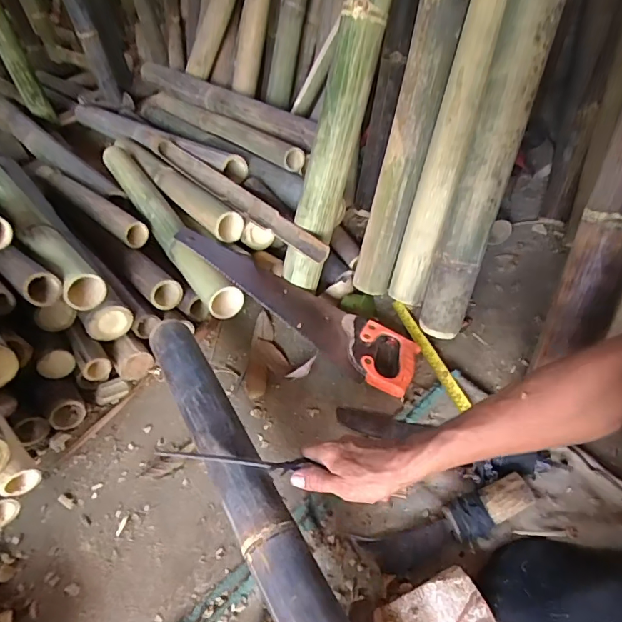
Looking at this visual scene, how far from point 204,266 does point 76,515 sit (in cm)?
43.9

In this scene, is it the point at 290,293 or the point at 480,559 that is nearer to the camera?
the point at 480,559

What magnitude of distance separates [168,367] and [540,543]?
1.790ft

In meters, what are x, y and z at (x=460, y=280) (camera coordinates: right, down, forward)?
(0.243, -0.047, 0.734)

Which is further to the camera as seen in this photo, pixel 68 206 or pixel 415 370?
pixel 68 206

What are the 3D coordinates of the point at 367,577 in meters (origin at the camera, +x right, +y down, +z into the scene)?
(0.070, 0.328, 0.536)

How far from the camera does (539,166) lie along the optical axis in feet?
3.64

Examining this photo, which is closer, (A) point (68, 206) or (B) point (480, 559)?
(B) point (480, 559)

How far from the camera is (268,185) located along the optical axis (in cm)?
101.4

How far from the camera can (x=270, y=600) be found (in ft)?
1.47

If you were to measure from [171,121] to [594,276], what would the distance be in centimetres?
128.6

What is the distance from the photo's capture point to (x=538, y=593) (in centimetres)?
47.2

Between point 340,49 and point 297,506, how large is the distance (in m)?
0.68

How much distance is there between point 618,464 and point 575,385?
1.032 ft

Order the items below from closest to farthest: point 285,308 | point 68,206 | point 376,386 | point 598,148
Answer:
point 376,386 < point 285,308 < point 598,148 < point 68,206

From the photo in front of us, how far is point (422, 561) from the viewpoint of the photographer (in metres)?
0.54

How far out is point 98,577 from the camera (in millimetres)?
584

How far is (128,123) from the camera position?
1382 mm

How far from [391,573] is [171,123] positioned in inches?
53.70

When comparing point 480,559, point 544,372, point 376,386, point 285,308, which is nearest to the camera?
point 544,372

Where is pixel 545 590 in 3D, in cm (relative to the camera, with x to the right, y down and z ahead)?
(26.0, 31.0, 47.2)

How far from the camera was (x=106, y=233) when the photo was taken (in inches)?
38.16

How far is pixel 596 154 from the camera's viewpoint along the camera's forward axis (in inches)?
35.91
